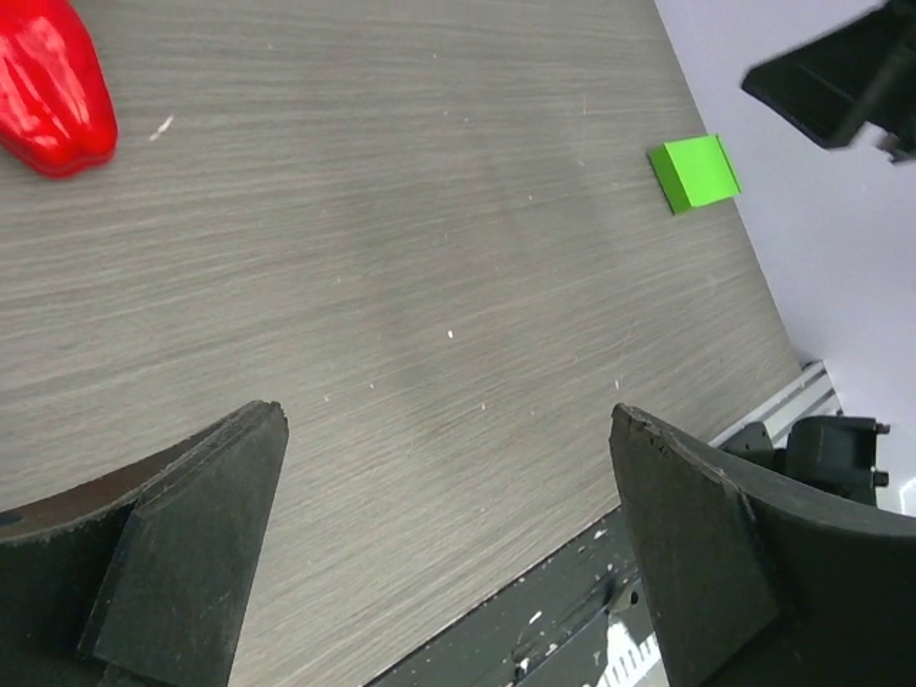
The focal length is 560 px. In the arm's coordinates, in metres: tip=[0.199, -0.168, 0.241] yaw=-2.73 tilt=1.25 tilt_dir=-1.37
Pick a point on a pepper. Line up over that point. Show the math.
Pepper: at (59, 125)
Going straight down, the gripper lands at: (246, 478)
Gap right in the picture ≈ -0.122 m
Gap up in the picture ≈ 0.163 m
Picture right, in the arm's axes = (cos(yaw), sin(yaw)) = (cos(-2.73), sin(-2.73)) = (-0.916, -0.400)
Picture up, in the arm's axes = (-sin(yaw), cos(yaw)) = (0.400, -0.916)
Move = gap right × picture right + gap up × picture up = -0.122 × (-0.916, -0.400) + 0.163 × (0.400, -0.916) = (0.177, -0.101) m
Goal = tip + move = (0.199, -0.168) + (0.177, -0.101) = (0.376, -0.269) m
Distance to move = √(0.177² + (-0.101)²) = 0.204 m
Lined up to begin with (within 0.02 m)? 0.204 ≥ 0.02, so no
